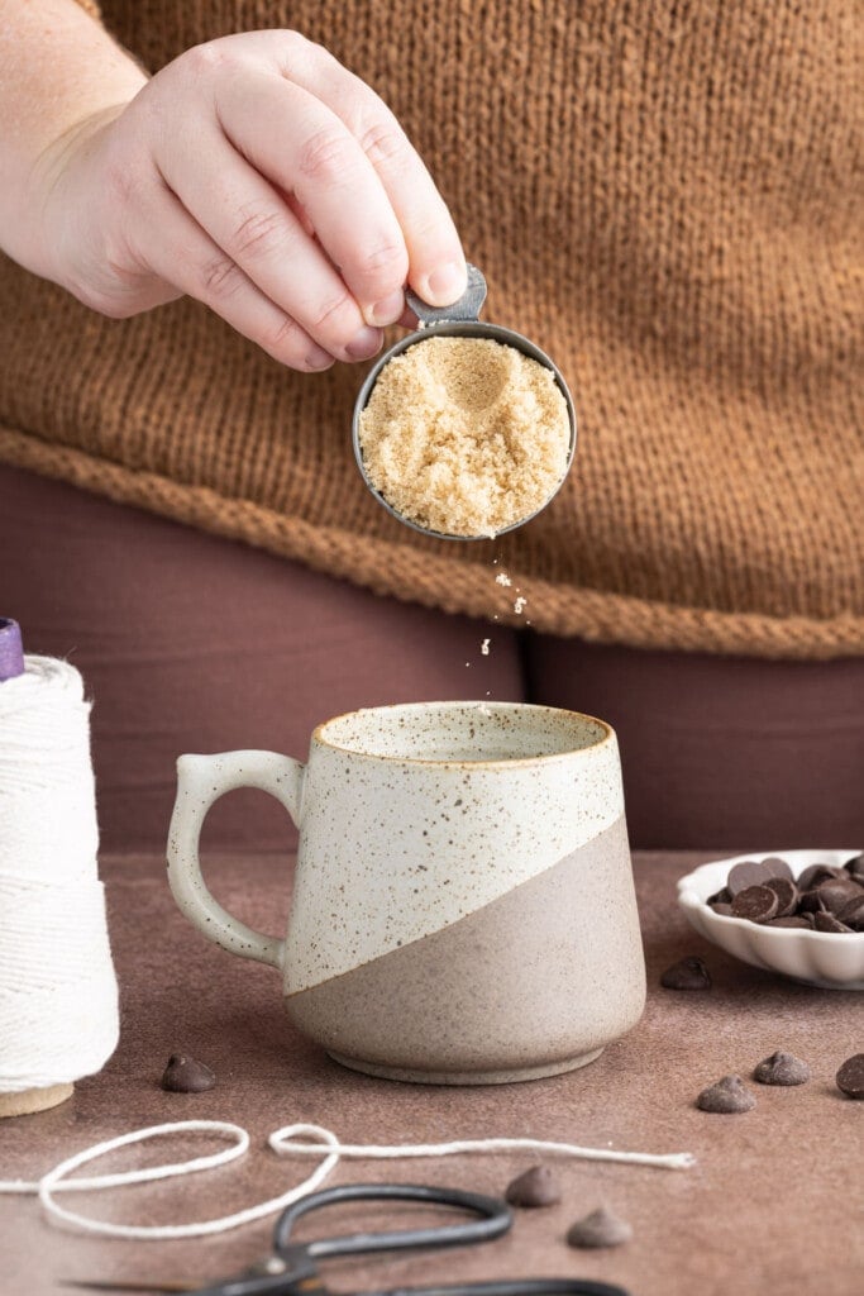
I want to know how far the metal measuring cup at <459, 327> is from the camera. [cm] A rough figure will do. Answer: 67 cm.
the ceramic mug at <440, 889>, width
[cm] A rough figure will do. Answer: 12 cm.
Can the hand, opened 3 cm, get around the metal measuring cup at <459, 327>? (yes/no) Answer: No.
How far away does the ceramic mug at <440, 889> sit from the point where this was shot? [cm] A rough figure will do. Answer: 60 cm.
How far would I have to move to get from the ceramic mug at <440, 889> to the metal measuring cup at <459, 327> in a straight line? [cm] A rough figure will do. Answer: 17 cm.
